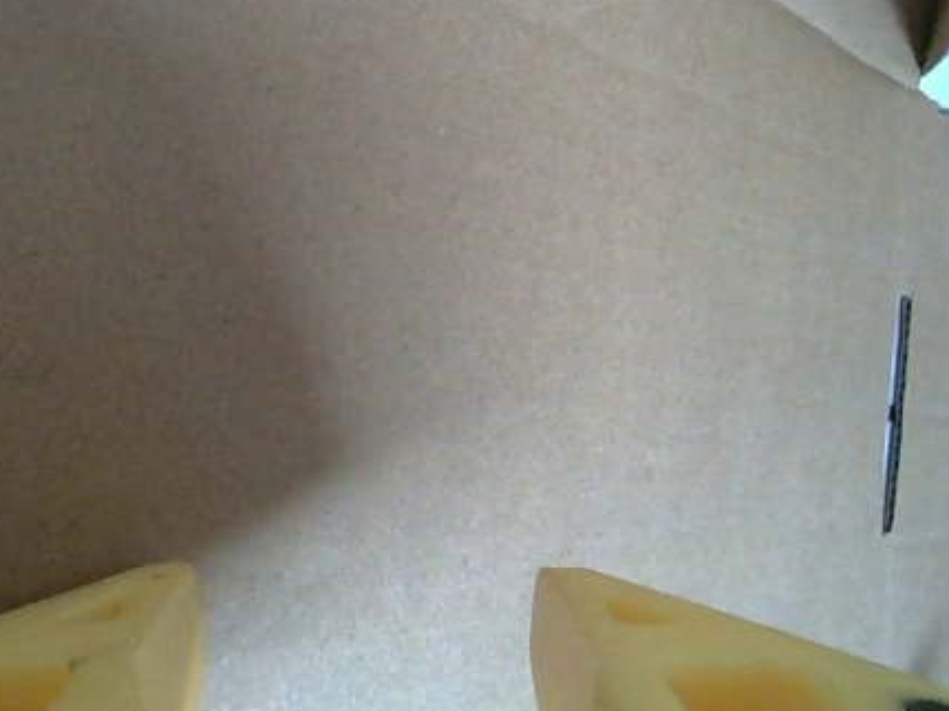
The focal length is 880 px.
Q1. Am I, at my fingertips, closer than 4 centimeters to the cardboard at 314,153?
A1. No.

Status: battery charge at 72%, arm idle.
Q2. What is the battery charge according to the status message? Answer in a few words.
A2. 72% battery charge

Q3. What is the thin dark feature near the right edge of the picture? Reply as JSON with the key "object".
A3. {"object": "narrow slit"}

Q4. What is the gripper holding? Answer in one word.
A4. Nothing

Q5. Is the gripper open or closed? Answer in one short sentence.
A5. The gripper is open.

